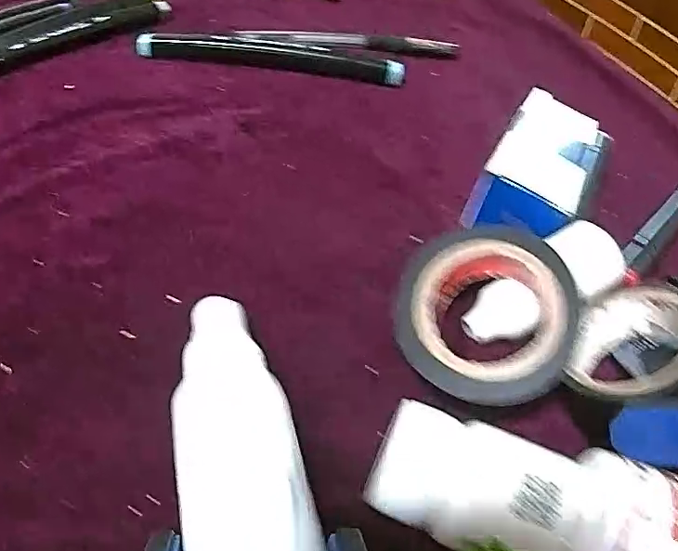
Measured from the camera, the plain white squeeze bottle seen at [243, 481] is 107 mm away.
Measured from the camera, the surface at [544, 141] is 238 mm away.
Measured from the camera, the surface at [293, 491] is 112 mm away.
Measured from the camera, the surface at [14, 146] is 233 mm away.
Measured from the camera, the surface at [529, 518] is 122 mm away.
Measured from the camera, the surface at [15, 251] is 188 mm away.
